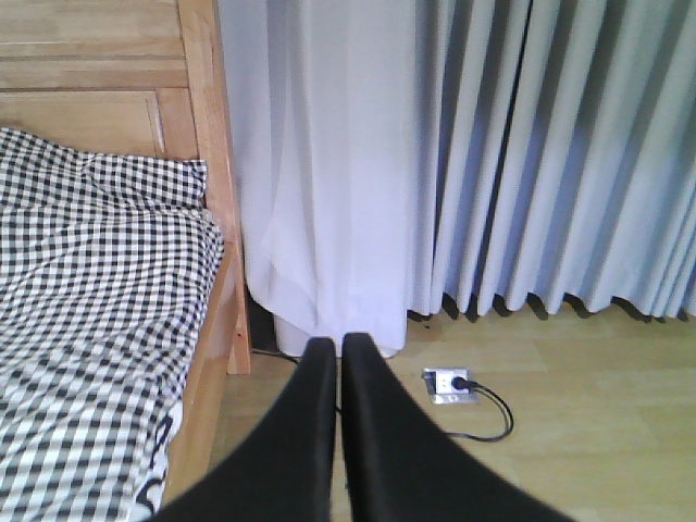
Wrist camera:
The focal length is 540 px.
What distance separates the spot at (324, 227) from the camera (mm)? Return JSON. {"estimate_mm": 1253}
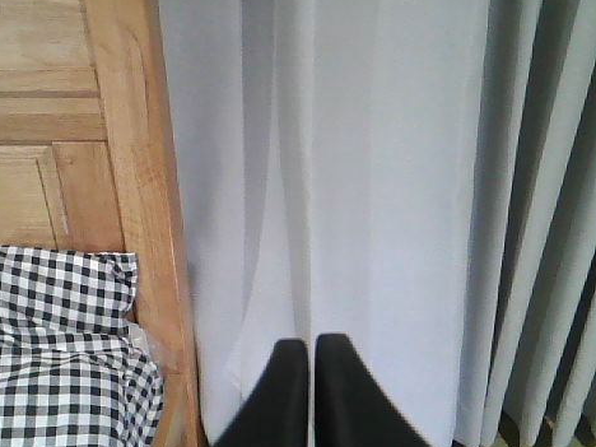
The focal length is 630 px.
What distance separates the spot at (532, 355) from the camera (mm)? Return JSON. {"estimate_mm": 1187}
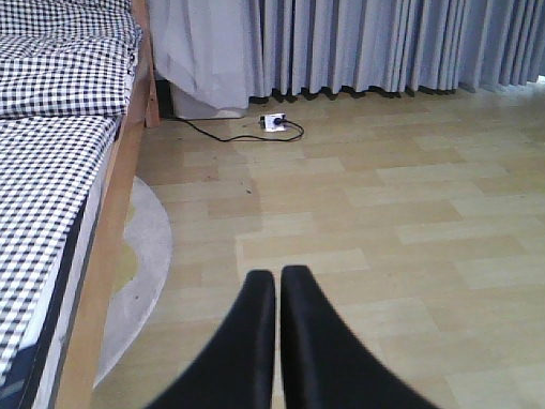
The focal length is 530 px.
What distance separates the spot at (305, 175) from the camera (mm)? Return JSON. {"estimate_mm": 2050}
